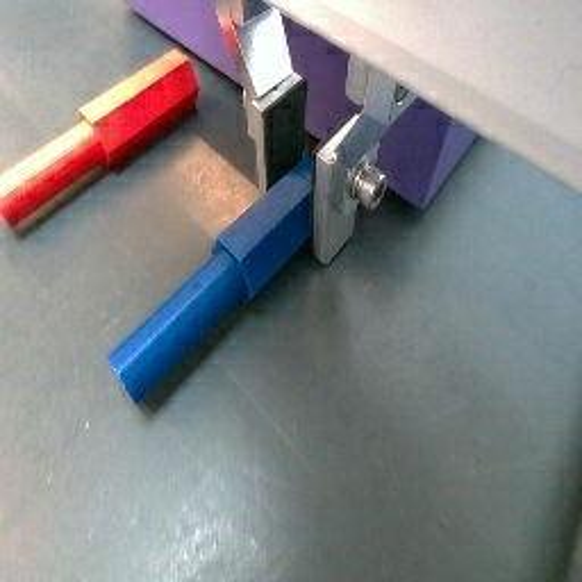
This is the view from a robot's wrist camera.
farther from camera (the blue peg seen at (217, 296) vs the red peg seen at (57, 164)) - the red peg
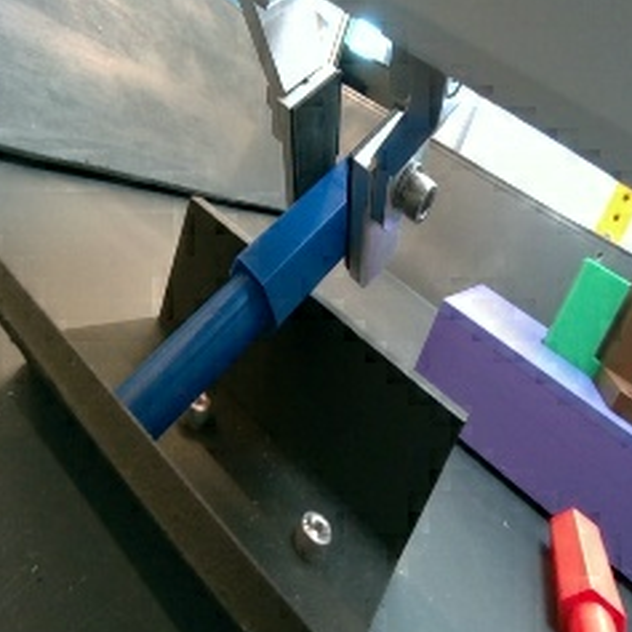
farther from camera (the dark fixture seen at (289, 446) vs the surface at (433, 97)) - the dark fixture seen at (289, 446)
